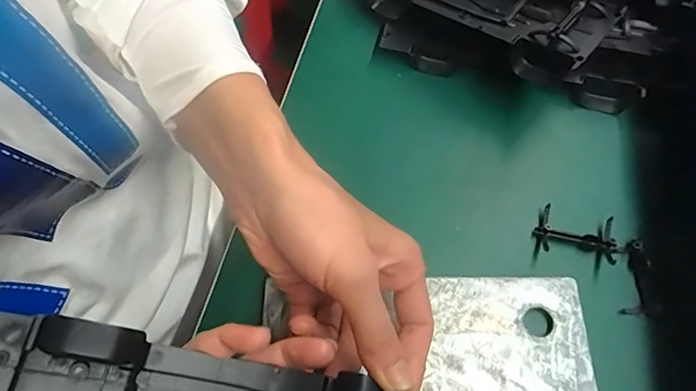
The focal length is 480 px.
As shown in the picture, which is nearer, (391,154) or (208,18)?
(208,18)

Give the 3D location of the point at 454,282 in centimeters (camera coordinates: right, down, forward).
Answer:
(6.7, 5.5, 30.3)

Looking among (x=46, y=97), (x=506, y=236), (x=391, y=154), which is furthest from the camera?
(x=391, y=154)

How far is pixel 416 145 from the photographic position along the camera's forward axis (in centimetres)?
36.0

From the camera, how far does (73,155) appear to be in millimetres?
240

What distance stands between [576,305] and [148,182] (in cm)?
30.1

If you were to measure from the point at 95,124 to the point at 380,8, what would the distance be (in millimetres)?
236

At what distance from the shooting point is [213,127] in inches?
10.11

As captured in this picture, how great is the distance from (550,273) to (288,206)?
18.9cm

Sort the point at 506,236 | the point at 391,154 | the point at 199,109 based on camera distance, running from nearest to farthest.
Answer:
the point at 199,109 < the point at 506,236 < the point at 391,154

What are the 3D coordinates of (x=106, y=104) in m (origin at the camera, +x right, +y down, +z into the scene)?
(-0.127, -0.048, 0.252)

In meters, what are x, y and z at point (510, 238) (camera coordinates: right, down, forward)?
(0.110, 0.029, 0.324)

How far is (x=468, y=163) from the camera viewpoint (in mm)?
349

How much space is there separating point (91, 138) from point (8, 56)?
0.222 ft

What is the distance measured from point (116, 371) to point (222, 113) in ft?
0.435

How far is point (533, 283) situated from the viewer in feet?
1.001

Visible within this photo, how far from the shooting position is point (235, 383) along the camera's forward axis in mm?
214

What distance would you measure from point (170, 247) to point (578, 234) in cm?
29.0

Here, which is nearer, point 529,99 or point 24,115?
point 24,115

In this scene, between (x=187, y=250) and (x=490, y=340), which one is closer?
(x=490, y=340)

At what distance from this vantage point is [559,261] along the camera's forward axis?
31.7cm

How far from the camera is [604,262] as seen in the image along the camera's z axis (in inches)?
12.51

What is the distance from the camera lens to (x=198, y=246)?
0.394 metres
